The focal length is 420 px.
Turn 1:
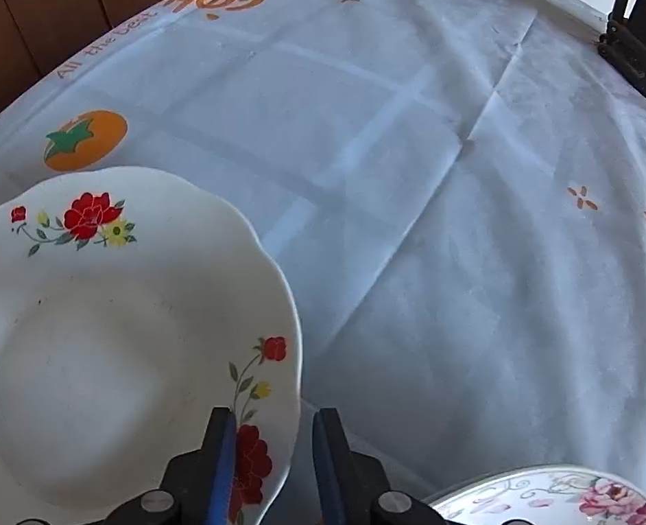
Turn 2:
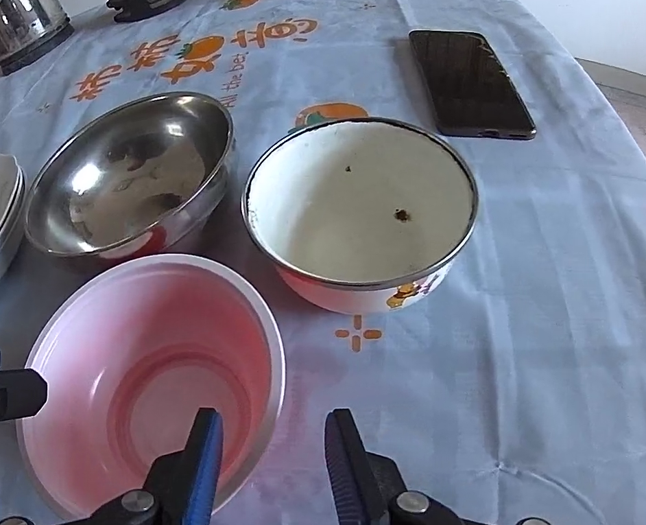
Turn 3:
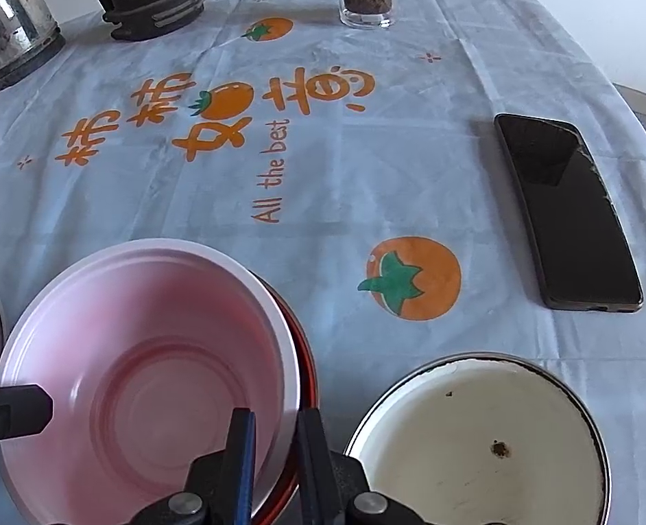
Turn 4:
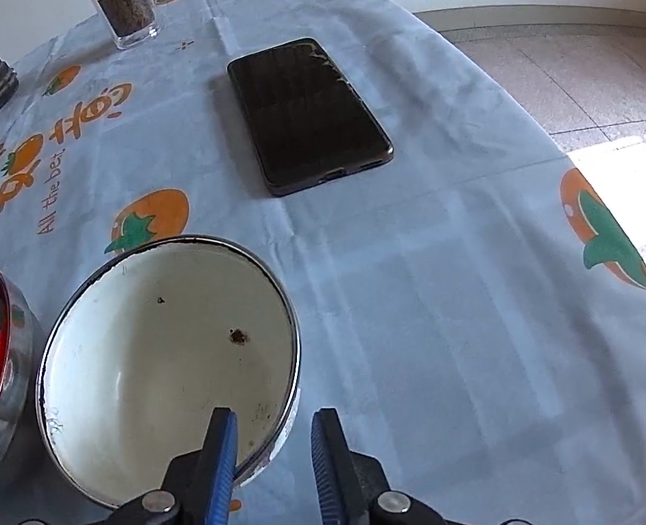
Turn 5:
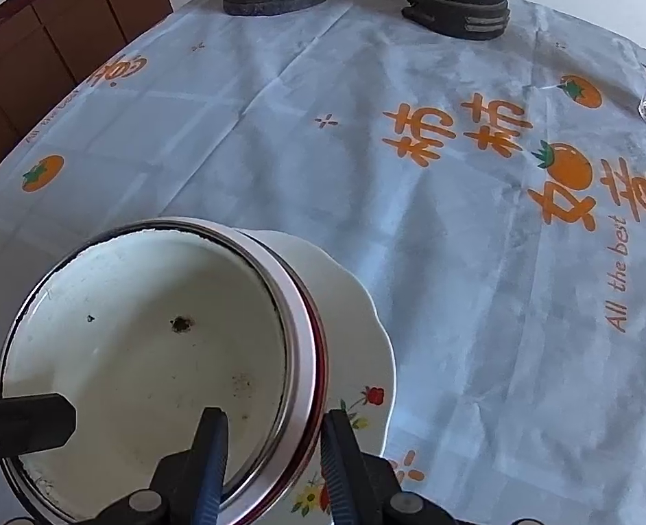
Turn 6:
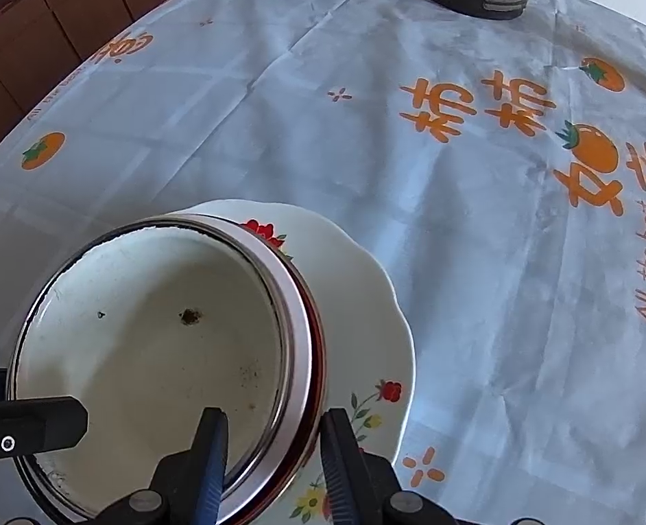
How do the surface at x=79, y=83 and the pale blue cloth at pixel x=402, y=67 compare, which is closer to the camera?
pale blue cloth at pixel x=402, y=67

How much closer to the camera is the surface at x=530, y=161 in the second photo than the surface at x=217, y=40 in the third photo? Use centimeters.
15.9

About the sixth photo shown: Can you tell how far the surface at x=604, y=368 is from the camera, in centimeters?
19.2

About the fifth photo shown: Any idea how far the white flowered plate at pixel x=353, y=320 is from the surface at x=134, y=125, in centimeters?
32.2

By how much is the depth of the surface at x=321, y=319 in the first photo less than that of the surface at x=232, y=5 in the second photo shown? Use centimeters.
32.2

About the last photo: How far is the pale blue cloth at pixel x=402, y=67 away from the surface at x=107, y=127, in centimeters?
27.4

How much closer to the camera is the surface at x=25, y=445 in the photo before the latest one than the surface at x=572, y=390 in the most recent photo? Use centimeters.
9.1

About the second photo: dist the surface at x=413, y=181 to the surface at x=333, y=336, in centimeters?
9.4

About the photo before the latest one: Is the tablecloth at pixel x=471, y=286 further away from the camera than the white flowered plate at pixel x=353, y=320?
yes

